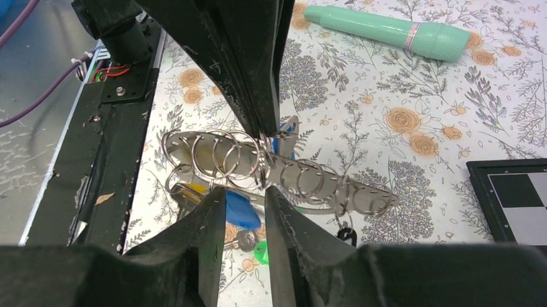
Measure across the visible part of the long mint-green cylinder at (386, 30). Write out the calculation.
Physical span ≈ 23.3 cm
Opposite edges: (304, 14), (465, 46)
Span in pixels = √((465 - 304)² + (46 - 14)²) = 164 px
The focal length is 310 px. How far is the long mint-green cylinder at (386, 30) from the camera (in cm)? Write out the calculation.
Distance = focal length · physical span / span in pixels = 310 · 23.3 / 164 = 44.0 cm
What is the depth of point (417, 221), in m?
0.315
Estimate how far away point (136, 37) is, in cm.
47.4
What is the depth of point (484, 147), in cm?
34.8
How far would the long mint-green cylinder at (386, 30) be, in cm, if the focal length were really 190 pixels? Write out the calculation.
Distance = focal length · physical span / span in pixels = 190 · 23.3 / 164 = 27.0 cm
